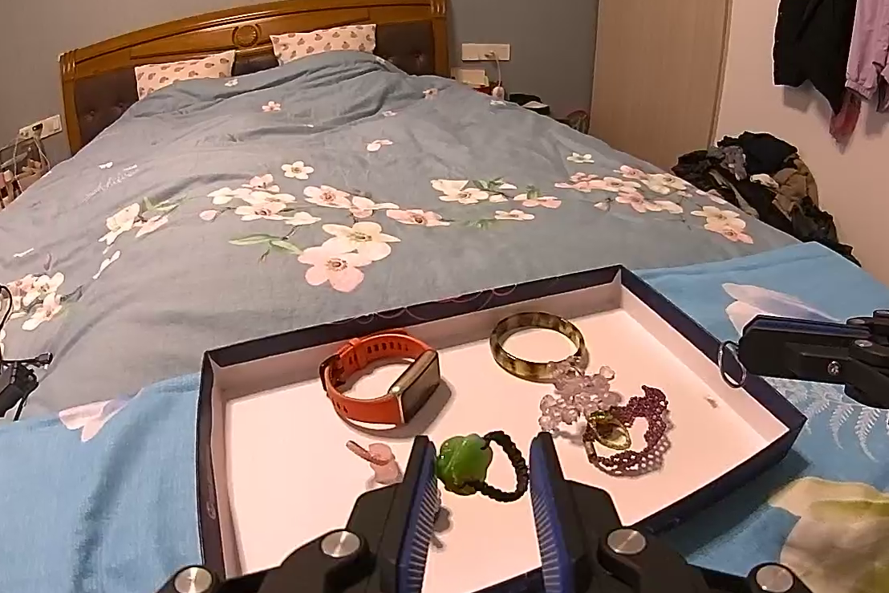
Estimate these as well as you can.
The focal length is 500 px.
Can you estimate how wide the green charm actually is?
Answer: 1.3 cm
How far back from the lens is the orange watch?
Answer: 26.2 cm
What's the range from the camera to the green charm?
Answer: 11.7 cm
